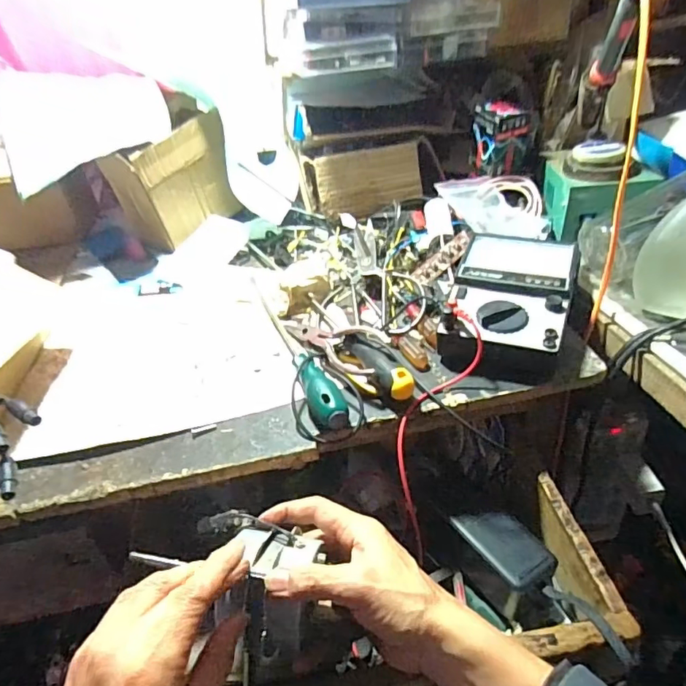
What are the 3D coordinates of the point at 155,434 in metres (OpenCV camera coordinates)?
(-0.168, 0.082, 0.460)

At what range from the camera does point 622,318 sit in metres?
0.493

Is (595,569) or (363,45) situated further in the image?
(363,45)

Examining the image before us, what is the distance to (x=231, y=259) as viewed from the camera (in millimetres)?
676

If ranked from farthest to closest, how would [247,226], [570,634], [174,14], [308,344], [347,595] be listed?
[174,14], [247,226], [308,344], [570,634], [347,595]

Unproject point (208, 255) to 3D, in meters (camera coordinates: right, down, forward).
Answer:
(-0.178, -0.116, 0.679)

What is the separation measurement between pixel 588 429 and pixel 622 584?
24.6cm

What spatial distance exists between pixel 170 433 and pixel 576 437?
0.416 meters

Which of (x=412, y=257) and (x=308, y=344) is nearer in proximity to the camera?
(x=308, y=344)

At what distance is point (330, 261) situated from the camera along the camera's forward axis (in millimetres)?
645

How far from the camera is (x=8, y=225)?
73.0 cm

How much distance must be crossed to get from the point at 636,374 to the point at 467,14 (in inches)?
17.41

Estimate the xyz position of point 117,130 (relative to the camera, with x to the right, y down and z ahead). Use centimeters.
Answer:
(-34.8, -32.7, 79.1)

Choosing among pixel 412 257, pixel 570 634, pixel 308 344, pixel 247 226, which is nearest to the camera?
pixel 570 634

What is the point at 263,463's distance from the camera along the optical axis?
43.2 cm

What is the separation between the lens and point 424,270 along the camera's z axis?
598 mm

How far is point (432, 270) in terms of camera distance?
0.598m

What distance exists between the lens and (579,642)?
364 millimetres

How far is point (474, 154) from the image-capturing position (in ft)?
2.168

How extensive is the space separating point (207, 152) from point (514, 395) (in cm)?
50.0

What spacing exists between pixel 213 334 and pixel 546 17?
563 millimetres

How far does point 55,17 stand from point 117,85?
113 mm

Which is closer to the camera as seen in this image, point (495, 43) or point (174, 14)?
point (495, 43)
